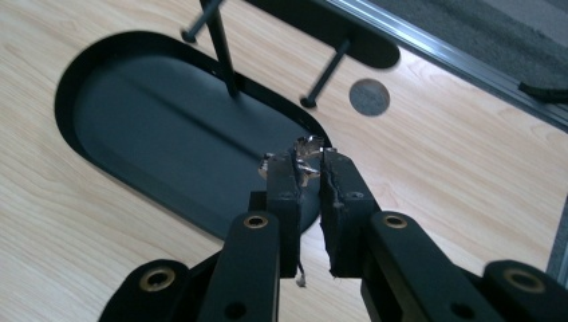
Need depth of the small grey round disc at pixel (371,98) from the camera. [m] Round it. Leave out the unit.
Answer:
0.34
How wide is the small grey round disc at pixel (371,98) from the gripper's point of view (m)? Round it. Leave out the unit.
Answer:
0.05
